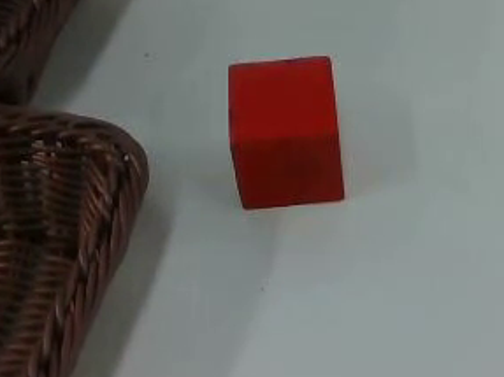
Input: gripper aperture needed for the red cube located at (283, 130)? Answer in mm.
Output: About 46 mm
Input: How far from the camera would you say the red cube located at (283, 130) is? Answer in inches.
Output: About 18.2 in
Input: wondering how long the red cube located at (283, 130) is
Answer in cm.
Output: About 6.7 cm
